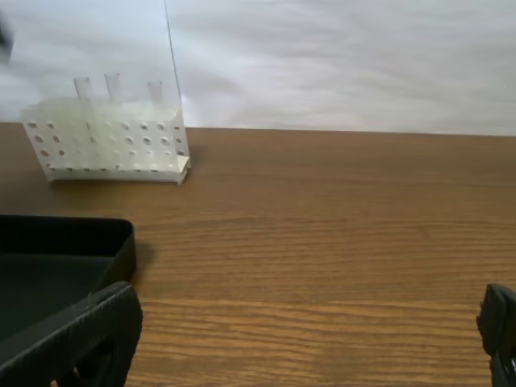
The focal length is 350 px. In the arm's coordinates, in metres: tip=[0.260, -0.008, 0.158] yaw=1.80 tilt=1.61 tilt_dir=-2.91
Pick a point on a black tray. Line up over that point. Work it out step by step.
Black tray: at (60, 257)
Spot straight below the gripper: below the picture
Gap right in the picture ≈ -0.251 m
Gap up in the picture ≈ 0.170 m
Picture right, in the arm's axes = (cos(yaw), sin(yaw)) = (cos(1.80), sin(1.80)) = (-0.227, 0.974)
Picture up, in the arm's axes = (-sin(yaw), cos(yaw)) = (-0.974, -0.227)
Move = gap right × picture right + gap up × picture up = -0.251 × (-0.227, 0.974) + 0.170 × (-0.974, -0.227) = (-0.109, -0.283) m
Target = tip + move = (0.260, -0.008) + (-0.109, -0.283) = (0.151, -0.291) m
Distance to move = √((-0.109)² + (-0.283)²) = 0.303 m
Lined up to begin with (within 0.02 m)? 0.303 ≥ 0.02, so no
